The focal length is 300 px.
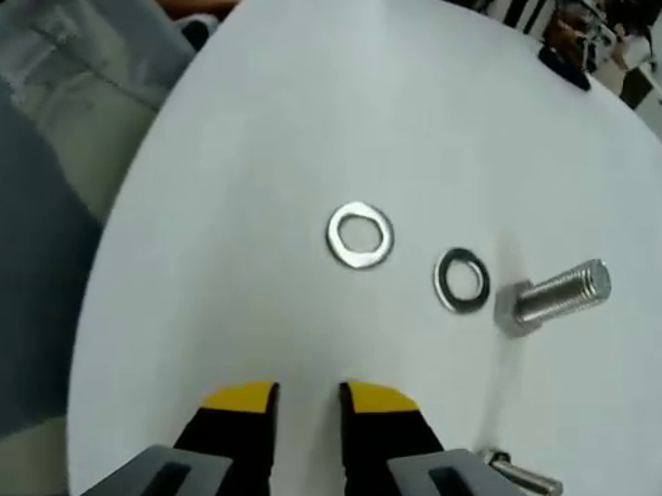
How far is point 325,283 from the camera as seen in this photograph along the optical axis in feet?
0.46

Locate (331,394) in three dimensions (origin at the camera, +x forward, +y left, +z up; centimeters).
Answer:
(12.2, -0.1, -6.6)

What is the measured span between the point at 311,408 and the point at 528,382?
0.12 meters

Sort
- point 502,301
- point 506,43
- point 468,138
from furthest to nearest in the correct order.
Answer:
point 506,43
point 468,138
point 502,301

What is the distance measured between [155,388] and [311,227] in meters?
0.12

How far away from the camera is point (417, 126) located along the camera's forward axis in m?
0.19

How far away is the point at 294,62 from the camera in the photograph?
0.677 ft

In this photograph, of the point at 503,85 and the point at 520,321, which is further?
the point at 503,85

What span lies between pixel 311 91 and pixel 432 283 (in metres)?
0.15

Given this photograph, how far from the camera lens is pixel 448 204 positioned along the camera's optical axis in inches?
6.50

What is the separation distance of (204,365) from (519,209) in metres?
0.21

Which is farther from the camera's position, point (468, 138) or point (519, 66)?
point (519, 66)

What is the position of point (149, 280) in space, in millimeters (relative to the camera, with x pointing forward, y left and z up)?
(134, 94, -17)

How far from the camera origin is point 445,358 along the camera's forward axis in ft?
0.43

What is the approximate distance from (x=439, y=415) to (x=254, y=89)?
9.28 inches

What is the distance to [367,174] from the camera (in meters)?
0.17

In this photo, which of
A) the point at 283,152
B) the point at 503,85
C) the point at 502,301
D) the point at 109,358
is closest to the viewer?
the point at 109,358

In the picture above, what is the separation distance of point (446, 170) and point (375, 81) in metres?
0.09

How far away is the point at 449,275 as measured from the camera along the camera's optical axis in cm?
14.9

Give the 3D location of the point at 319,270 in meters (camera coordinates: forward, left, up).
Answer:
(0.144, 0.005, -0.011)

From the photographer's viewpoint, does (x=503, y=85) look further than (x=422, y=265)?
Yes

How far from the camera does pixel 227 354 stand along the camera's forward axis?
12.5 centimetres

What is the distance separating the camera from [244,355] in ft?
0.41
